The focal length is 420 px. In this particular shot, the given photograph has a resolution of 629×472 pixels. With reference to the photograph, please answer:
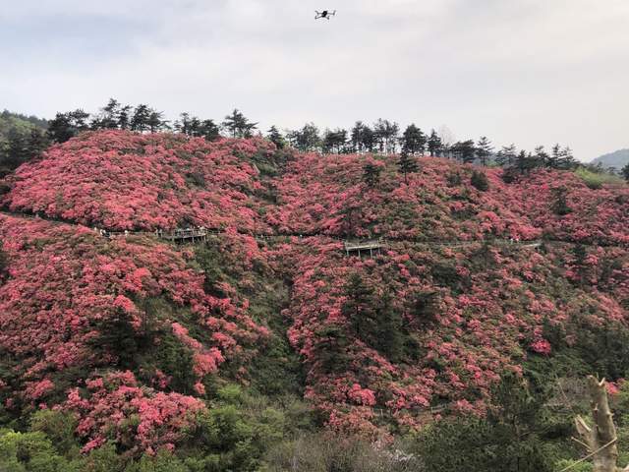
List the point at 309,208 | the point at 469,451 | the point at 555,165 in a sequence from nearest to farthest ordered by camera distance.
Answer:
the point at 469,451
the point at 309,208
the point at 555,165

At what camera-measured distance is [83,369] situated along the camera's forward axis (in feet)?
70.5

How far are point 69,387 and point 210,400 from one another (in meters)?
6.94

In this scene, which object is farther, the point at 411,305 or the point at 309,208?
the point at 309,208

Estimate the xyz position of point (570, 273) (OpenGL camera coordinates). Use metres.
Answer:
(24.65, -3.64, -40.06)

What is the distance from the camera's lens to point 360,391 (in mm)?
24891

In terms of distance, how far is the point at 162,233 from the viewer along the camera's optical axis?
3547cm

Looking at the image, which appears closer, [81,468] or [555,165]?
[81,468]

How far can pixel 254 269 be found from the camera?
36.5 meters

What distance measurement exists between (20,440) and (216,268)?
17.2 metres

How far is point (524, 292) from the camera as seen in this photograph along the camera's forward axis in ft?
119

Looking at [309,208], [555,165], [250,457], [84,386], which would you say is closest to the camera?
[250,457]

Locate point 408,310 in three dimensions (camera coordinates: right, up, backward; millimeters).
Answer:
(7172, -5670, -31797)

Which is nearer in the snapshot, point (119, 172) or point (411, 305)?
point (411, 305)

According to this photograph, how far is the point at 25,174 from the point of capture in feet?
142

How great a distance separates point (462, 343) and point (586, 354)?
9925 millimetres

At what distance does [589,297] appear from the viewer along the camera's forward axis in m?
37.4

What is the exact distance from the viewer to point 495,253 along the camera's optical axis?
39906 mm

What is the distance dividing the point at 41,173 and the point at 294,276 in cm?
2857

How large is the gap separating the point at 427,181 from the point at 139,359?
38495 millimetres

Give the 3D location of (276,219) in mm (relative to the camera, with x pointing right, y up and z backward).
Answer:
(-4163, 1784, -45781)

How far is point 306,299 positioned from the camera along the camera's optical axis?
111 feet

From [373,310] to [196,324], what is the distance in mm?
12081
